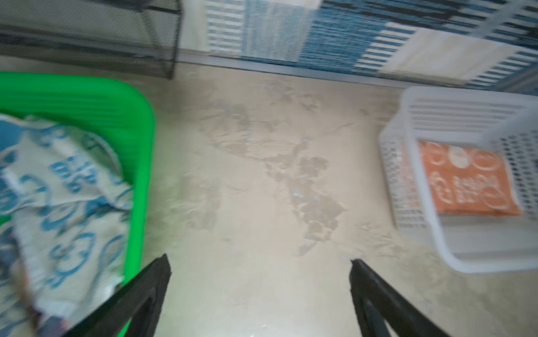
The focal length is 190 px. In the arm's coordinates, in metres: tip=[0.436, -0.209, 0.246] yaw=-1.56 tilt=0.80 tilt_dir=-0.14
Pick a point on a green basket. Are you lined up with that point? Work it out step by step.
Green basket: pixel (101, 106)
Spot straight below the gripper: (236, 244)
Error right in the picture ~ -0.199 m
Error up in the picture ~ 0.178 m
Picture right, in the arm's axes = (cos(yaw), sin(yaw)) = (cos(-1.56), sin(-1.56)) = (0.011, -1.000)
Picture up, in the arm's axes = (-sin(yaw), cos(yaw)) = (1.000, 0.011)
Move = error right * picture right + error up * picture up = -0.199 * (0.011, -1.000) + 0.178 * (1.000, 0.011) = (0.176, 0.201) m
Target = tip + move = (0.436, -0.209) + (0.176, 0.201) = (0.612, -0.008) m
Length of the move = sqrt(0.176**2 + 0.201**2) = 0.267 m
Lined up (within 0.02 m)? 0.267 >= 0.02, so no
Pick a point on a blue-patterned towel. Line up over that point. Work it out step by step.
Blue-patterned towel: pixel (66, 193)
Spot straight below the gripper: (236, 244)
Error right in the picture ~ -0.234 m
Error up in the picture ~ 0.066 m
Picture right, in the arm's axes = (cos(yaw), sin(yaw)) = (cos(-1.56), sin(-1.56)) = (0.011, -1.000)
Picture up, in the arm's axes = (-sin(yaw), cos(yaw)) = (1.000, 0.011)
Move = error right * picture right + error up * picture up = -0.234 * (0.011, -1.000) + 0.066 * (1.000, 0.011) = (0.063, 0.235) m
Target = tip + move = (0.436, -0.209) + (0.063, 0.235) = (0.499, 0.026) m
Length of the move = sqrt(0.063**2 + 0.235**2) = 0.243 m
Already lined up (within 0.02 m)? 0.243 >= 0.02, so no
